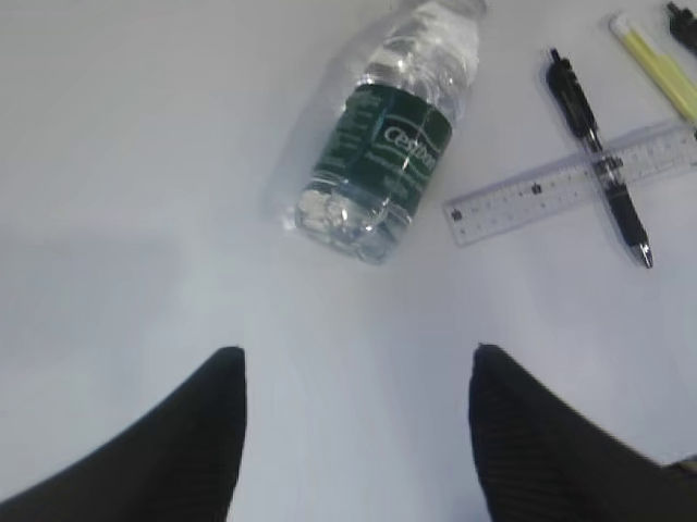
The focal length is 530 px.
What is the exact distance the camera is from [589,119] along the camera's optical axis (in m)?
0.328

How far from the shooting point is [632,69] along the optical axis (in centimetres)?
34.2

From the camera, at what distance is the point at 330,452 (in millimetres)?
308

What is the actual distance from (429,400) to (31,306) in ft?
0.767

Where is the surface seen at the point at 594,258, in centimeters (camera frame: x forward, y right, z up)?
(32.7, 14.9, -1.0)

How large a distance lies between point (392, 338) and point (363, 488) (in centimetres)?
8.6

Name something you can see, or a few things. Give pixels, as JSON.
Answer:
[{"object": "water bottle", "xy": [387, 141]}, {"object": "clear ruler", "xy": [543, 196]}]

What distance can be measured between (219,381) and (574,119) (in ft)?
0.984

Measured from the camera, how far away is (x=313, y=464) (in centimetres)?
30.7

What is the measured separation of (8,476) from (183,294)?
0.446 feet

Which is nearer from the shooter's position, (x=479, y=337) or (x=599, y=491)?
(x=599, y=491)

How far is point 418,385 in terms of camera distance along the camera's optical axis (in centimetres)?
31.5

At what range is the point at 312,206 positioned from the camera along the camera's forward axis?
275 millimetres

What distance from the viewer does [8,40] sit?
32.1 cm

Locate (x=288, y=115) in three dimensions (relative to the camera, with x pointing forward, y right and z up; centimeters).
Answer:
(32.6, -3.7, 7.7)

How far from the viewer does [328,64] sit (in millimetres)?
331

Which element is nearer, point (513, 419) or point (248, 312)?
point (513, 419)
